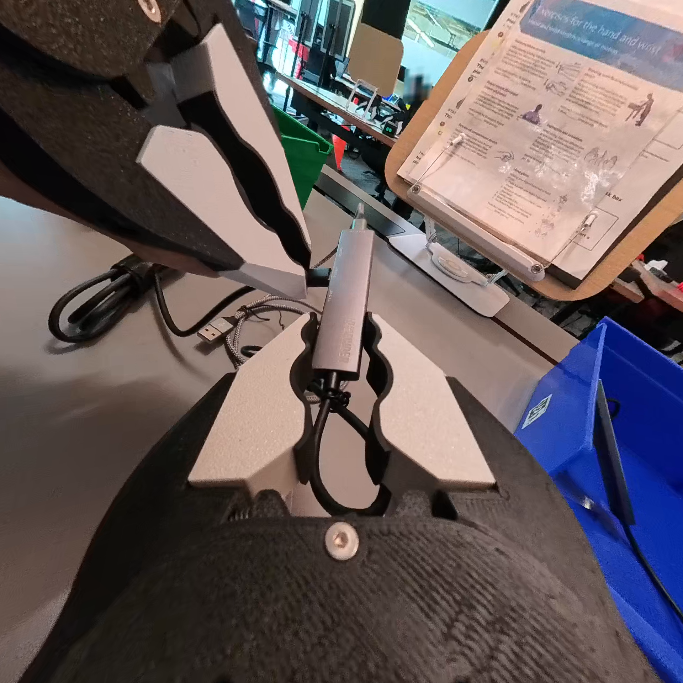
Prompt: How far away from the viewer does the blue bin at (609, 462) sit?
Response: Looks like 9.2 inches.

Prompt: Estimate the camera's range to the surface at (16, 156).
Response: Estimated at 2.2 inches.

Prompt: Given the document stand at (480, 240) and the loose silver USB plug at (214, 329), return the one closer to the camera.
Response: The loose silver USB plug is closer.

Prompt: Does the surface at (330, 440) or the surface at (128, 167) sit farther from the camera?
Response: It's the surface at (330, 440).

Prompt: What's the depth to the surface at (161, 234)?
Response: Somewhere near 2.9 inches.

